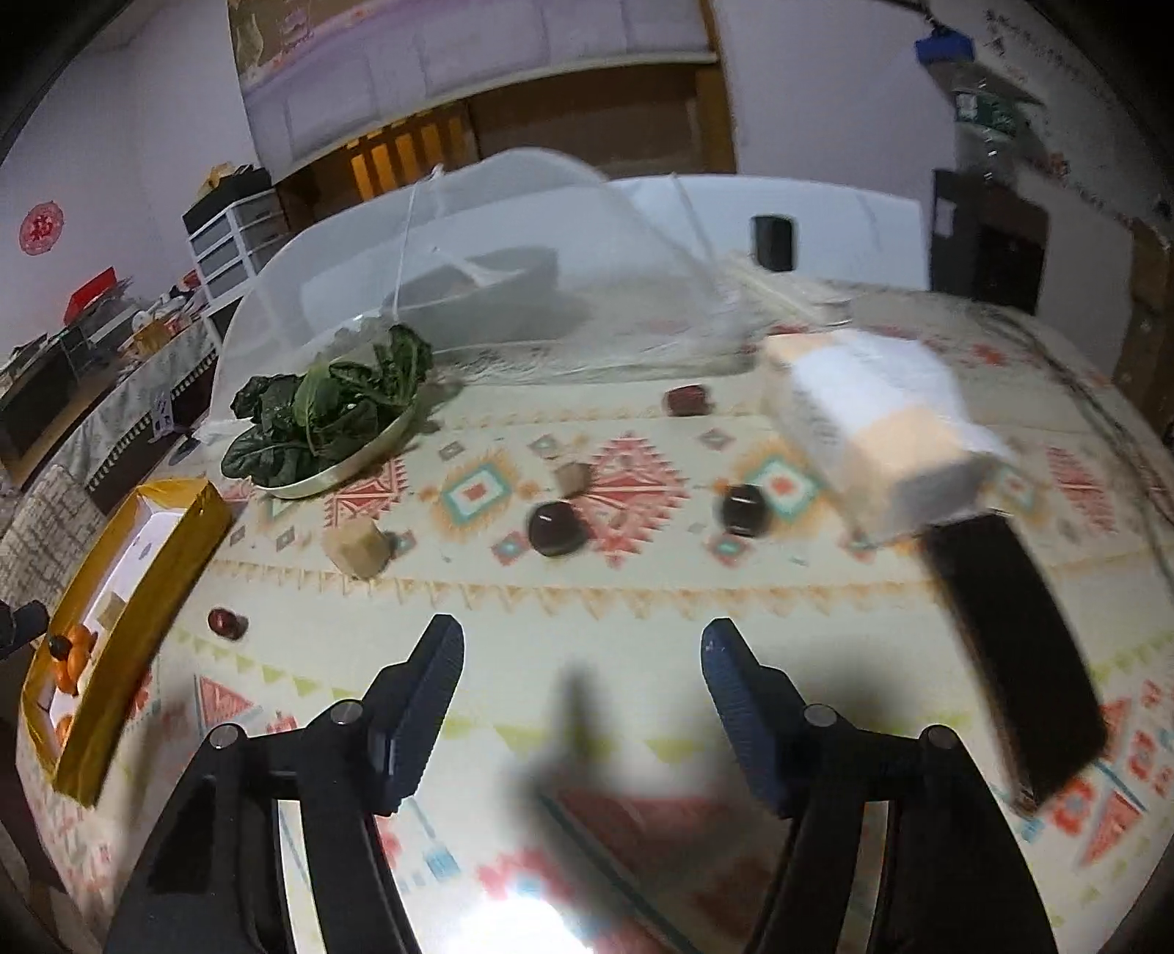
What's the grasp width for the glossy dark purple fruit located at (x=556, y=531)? I'd estimate 1.1 in.
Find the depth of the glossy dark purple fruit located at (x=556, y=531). It's 8.6 in away.
